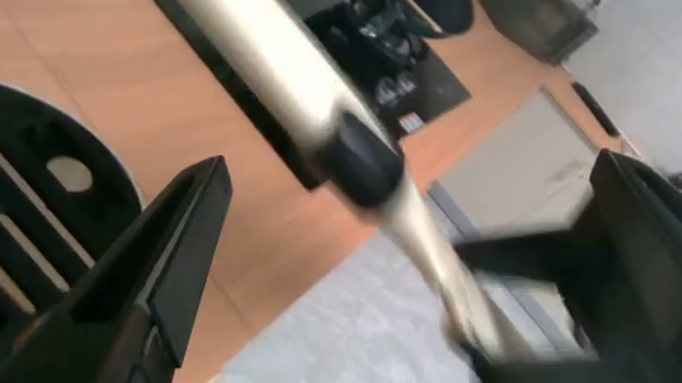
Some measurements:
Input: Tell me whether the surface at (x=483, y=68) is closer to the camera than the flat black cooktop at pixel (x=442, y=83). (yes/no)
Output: No.
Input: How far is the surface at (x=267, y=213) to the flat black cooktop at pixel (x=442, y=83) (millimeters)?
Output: About 548 millimeters apart.
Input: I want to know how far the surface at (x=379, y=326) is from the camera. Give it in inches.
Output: Depth: 67.3 inches.
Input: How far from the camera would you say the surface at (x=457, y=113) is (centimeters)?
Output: Depth: 94.8 centimeters.
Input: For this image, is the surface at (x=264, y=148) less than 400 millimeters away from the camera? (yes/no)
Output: No.
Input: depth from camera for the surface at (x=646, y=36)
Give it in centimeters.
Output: The camera is 150.8 centimeters from the surface at (x=646, y=36).
